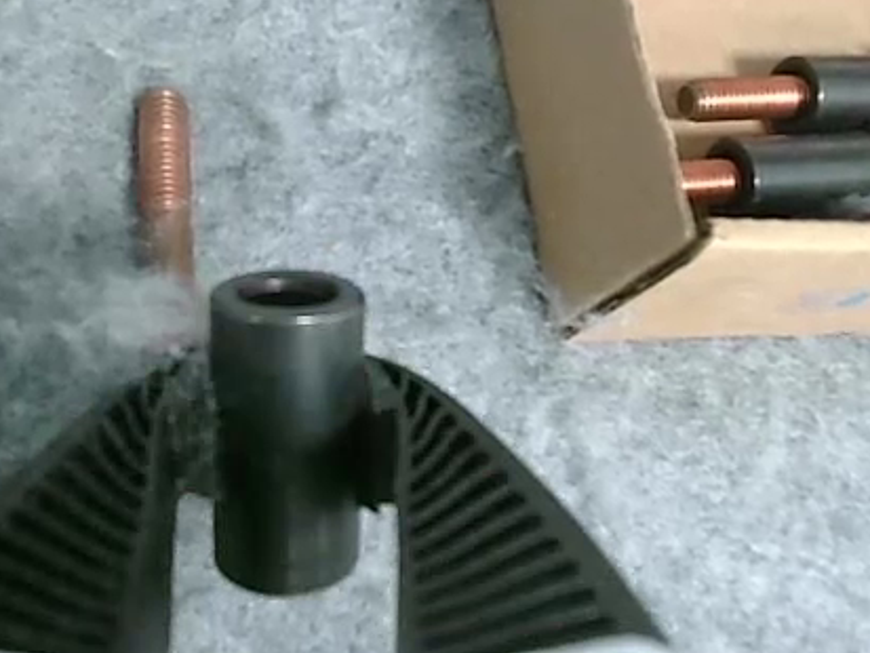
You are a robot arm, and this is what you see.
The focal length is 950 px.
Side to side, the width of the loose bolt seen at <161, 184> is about 1 centimeter.
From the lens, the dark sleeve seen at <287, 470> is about 11 centimeters away.
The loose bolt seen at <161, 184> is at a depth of 17 centimeters.
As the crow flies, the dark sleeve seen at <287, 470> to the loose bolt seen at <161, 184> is 7 centimeters.
